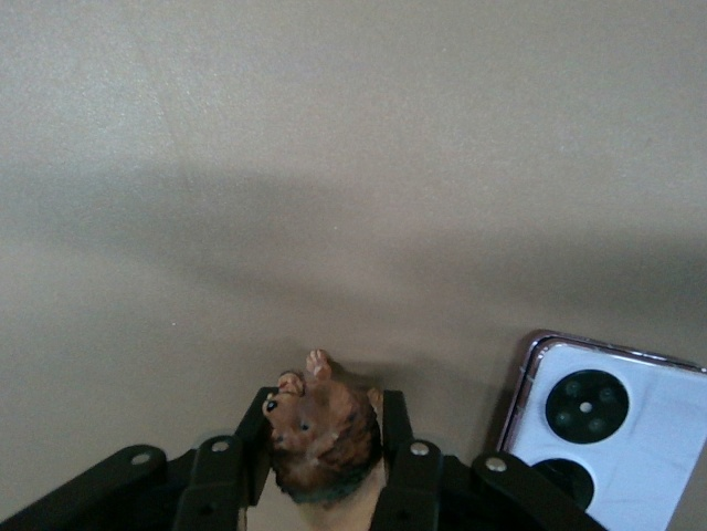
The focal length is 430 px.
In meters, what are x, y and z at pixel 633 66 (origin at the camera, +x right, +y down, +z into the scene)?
(0.099, -0.073, 0.152)

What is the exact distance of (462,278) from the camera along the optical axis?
17.1 centimetres

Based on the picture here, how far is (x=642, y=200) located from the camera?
16.1 centimetres

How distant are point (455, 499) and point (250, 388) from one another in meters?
0.106

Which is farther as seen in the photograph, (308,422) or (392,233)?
(392,233)

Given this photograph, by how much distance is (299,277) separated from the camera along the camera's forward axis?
17.4 cm

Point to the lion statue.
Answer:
(320, 444)

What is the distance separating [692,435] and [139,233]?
0.758 feet

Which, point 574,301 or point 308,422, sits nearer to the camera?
point 308,422

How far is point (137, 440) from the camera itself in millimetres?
194

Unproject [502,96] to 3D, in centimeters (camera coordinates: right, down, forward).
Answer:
(5.3, -6.4, 15.6)

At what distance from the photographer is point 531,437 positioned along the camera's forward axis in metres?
0.163

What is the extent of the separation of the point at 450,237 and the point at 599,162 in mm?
61

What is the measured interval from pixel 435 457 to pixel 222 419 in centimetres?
11.1

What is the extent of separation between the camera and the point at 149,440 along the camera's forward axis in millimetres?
193

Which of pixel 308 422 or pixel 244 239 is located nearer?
pixel 308 422

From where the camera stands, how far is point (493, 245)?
0.549 ft

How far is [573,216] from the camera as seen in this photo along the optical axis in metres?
0.163
